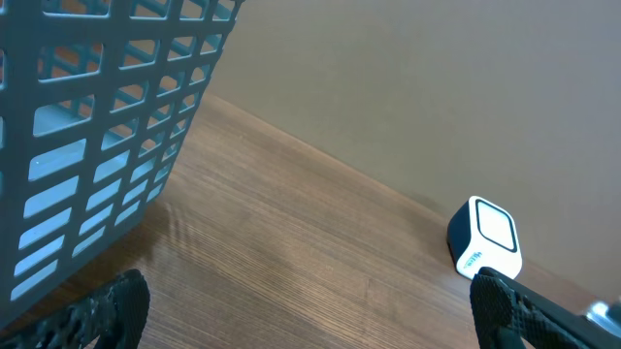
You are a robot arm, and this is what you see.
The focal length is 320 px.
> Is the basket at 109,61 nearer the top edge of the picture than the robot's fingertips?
Yes.
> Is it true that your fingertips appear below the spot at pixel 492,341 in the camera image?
No.
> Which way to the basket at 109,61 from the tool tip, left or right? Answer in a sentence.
In this image, the basket at 109,61 sits on the gripper's left.
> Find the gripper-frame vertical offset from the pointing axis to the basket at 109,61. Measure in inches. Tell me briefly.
Go 2.3 in up.
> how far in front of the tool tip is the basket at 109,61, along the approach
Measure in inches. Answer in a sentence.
The forward distance from the fingertips along the gripper's pointing direction to the basket at 109,61 is 2.6 in.
